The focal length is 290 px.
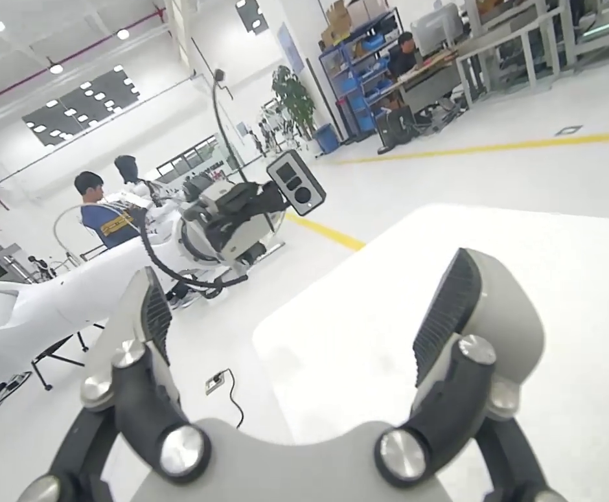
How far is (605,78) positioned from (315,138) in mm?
3873

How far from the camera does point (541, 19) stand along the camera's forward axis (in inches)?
112.48

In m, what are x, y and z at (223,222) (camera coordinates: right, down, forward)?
(-0.059, -0.021, 0.208)

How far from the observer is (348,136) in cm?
518.8

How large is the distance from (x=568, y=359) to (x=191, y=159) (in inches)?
292.31

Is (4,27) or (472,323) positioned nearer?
(472,323)

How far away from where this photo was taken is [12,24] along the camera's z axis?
4.560m

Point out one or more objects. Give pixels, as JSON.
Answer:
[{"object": "tie", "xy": [219, 77]}]

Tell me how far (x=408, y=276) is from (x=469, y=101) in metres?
4.162

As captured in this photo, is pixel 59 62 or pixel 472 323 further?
pixel 59 62

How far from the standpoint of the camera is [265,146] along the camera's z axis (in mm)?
6680

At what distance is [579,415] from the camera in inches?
11.59

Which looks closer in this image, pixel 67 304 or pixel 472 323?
pixel 472 323

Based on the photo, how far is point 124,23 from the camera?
607.9cm

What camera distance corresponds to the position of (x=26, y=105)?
5.751 metres

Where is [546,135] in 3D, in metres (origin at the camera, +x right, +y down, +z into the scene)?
(1.817, -0.875, 2.232)

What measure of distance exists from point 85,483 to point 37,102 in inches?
337.73

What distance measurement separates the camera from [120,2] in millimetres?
5544
